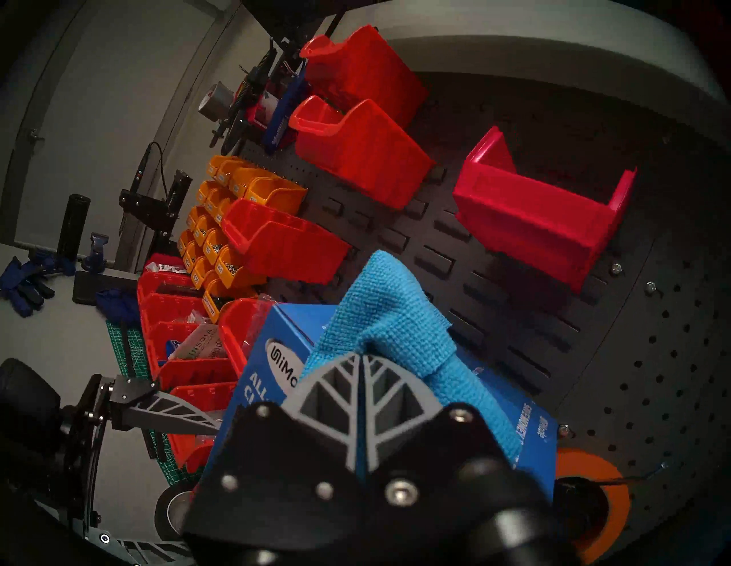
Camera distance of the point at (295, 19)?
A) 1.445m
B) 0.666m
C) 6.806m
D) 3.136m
B
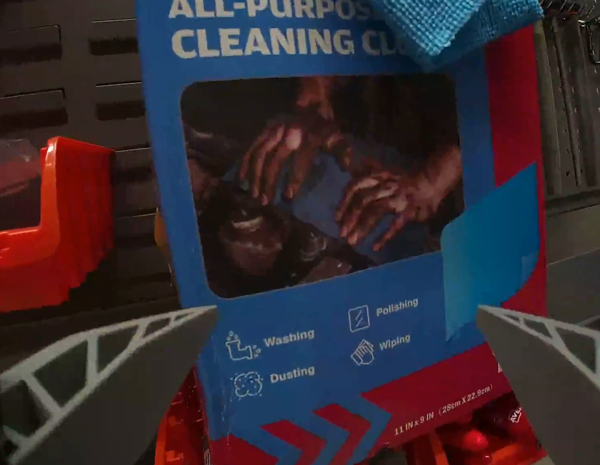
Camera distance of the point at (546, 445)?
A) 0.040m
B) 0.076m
B
